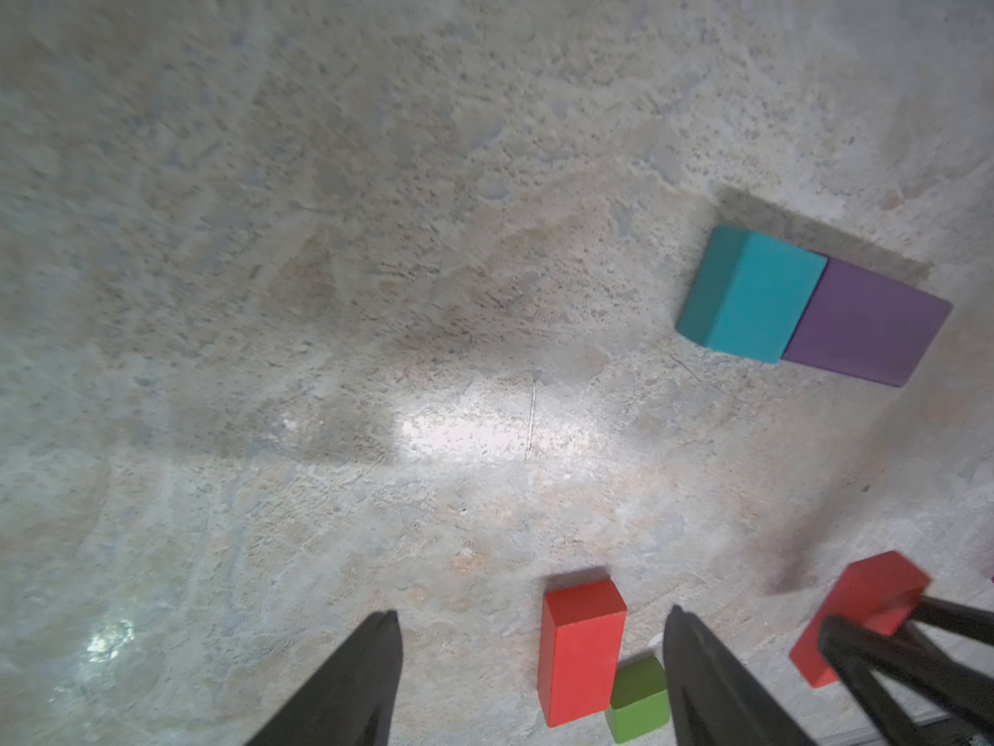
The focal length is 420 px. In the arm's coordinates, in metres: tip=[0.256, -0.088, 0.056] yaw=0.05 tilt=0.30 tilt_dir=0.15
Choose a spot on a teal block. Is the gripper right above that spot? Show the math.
Teal block: at (756, 281)
Where the gripper would land: (493, 496)
Gap right in the image: about 0.070 m
Gap up in the image: about 0.064 m
Image right, in the arm's axes = (cos(yaw), sin(yaw)) = (cos(0.05), sin(0.05)) = (0.999, 0.050)
Image up, in the arm's axes = (-sin(yaw), cos(yaw)) = (-0.050, 0.999)
Move = gap right * image right + gap up * image up = 0.070 * (0.999, 0.050) + 0.064 * (-0.050, 0.999) = (0.067, 0.067) m
Target = tip + move = (0.256, -0.088) + (0.067, 0.067) = (0.323, -0.021) m
Length of the move = sqrt(0.067^2 + 0.067^2) = 0.095 m
Lined up (within 0.02 m)? 0.095 >= 0.02, so no
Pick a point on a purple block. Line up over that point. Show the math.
Purple block: at (871, 322)
Where the gripper would land: (493, 496)
Gap right in the image: about 0.116 m
Gap up in the image: about 0.050 m
Image right, in the arm's axes = (cos(yaw), sin(yaw)) = (cos(0.05), sin(0.05)) = (0.999, 0.050)
Image up, in the arm's axes = (-sin(yaw), cos(yaw)) = (-0.050, 0.999)
Move = gap right * image right + gap up * image up = 0.116 * (0.999, 0.050) + 0.050 * (-0.050, 0.999) = (0.113, 0.056) m
Target = tip + move = (0.256, -0.088) + (0.113, 0.056) = (0.369, -0.032) m
Length of the move = sqrt(0.113^2 + 0.056^2) = 0.126 m
Lined up already (within 0.02 m)? 0.126 >= 0.02, so no
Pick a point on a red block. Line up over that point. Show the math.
Red block: at (586, 610)
Where the gripper would land: (493, 496)
Gap right in the image: about 0.031 m
Gap up in the image: about -0.049 m
Image right, in the arm's axes = (cos(yaw), sin(yaw)) = (cos(0.05), sin(0.05)) = (0.999, 0.050)
Image up, in the arm's axes = (-sin(yaw), cos(yaw)) = (-0.050, 0.999)
Move = gap right * image right + gap up * image up = 0.031 * (0.999, 0.050) + (-0.049) * (-0.050, 0.999) = (0.033, -0.047) m
Target = tip + move = (0.256, -0.088) + (0.033, -0.047) = (0.289, -0.135) m
Length of the move = sqrt(0.033^2 + (-0.047)^2) = 0.057 m
Lined up already (within 0.02 m)? 0.057 >= 0.02, so no
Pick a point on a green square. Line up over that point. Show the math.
Green square: at (640, 708)
Where the gripper would land: (493, 496)
Gap right in the image: about 0.061 m
Gap up in the image: about -0.117 m
Image right, in the arm's axes = (cos(yaw), sin(yaw)) = (cos(0.05), sin(0.05)) = (0.999, 0.050)
Image up, in the arm's axes = (-sin(yaw), cos(yaw)) = (-0.050, 0.999)
Move = gap right * image right + gap up * image up = 0.061 * (0.999, 0.050) + (-0.117) * (-0.050, 0.999) = (0.067, -0.114) m
Target = tip + move = (0.256, -0.088) + (0.067, -0.114) = (0.323, -0.202) m
Length of the move = sqrt(0.067^2 + (-0.114)^2) = 0.132 m
Lined up already (within 0.02 m)? 0.132 >= 0.02, so no
